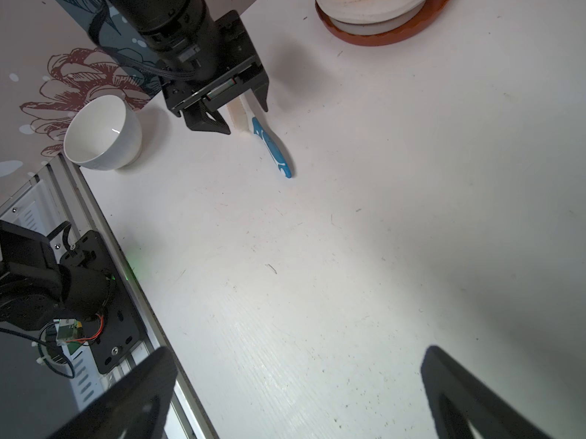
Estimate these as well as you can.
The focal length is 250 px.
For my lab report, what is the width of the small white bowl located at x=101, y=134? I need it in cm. about 12.5 cm
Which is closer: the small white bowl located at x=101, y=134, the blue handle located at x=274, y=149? the blue handle
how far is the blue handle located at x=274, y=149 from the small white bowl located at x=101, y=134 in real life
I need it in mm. about 315 mm
